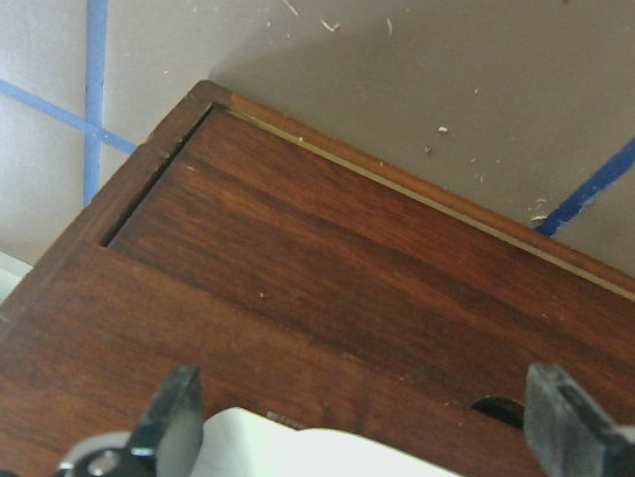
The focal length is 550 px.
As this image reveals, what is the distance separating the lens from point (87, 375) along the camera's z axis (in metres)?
0.156

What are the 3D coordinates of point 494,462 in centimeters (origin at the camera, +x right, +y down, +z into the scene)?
(5.5, 6.9, 16.8)

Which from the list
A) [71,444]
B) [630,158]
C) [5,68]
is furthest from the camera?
[5,68]

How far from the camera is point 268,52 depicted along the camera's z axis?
24.5 centimetres

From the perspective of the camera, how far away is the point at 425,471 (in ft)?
0.493

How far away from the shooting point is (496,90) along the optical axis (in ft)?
0.735

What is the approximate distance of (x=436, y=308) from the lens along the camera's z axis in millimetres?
221

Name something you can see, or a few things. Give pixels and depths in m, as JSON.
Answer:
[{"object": "handle", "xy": [292, 474], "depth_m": 0.141}]

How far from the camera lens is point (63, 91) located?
30.1cm

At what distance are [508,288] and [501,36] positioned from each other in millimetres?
105

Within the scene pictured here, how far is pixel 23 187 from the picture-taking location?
0.377m

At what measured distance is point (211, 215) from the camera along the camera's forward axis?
0.701 ft

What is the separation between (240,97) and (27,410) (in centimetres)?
16.5

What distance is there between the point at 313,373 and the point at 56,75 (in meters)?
0.224

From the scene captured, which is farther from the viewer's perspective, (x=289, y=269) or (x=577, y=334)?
(x=577, y=334)

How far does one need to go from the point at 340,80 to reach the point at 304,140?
33mm

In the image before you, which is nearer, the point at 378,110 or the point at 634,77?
the point at 634,77

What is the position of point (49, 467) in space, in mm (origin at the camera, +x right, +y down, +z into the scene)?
(-68, 58, 140)
